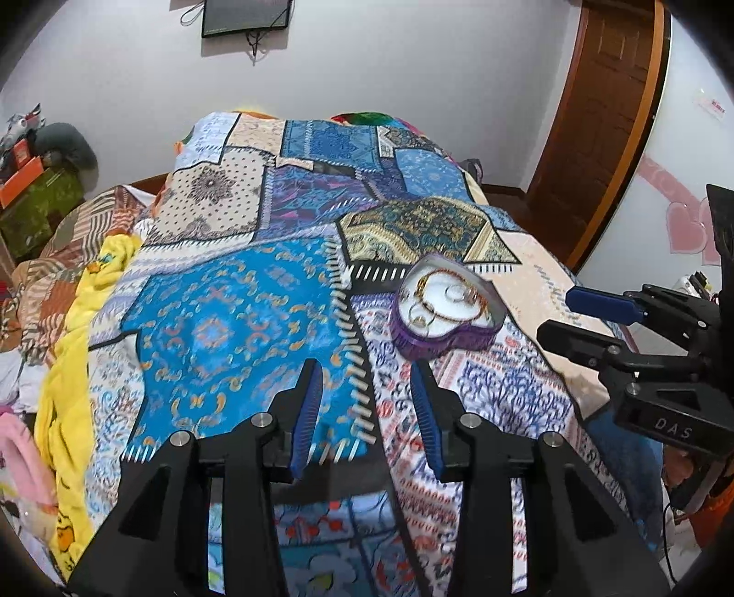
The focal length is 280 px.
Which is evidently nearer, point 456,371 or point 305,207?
point 456,371

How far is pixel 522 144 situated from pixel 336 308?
7.382 ft

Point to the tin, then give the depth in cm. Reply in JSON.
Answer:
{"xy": [447, 316], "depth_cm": 23.5}

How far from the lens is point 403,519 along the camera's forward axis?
0.469 ft

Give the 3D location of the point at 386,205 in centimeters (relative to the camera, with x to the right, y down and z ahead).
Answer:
(2.6, -12.3, 37.2)

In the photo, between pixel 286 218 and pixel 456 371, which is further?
pixel 286 218

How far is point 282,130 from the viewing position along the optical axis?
64.1 centimetres

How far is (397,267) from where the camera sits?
12.03 inches

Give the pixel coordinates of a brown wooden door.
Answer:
[605,115]

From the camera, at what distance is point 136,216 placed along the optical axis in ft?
2.101

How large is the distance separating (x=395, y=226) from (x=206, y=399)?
270mm

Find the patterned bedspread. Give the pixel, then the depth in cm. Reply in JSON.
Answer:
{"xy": [229, 321], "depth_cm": 23.9}

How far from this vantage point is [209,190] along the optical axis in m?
0.449

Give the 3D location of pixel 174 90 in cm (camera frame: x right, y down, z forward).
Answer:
(-93.2, -98.8, 83.3)

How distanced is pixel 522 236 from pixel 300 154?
1.728ft

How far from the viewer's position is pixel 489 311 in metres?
0.241

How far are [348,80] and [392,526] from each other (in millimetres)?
1606

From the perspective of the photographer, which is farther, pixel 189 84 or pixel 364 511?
pixel 189 84

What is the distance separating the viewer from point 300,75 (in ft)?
3.418

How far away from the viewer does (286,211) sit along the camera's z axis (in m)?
0.462

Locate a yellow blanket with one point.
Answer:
[69, 367]
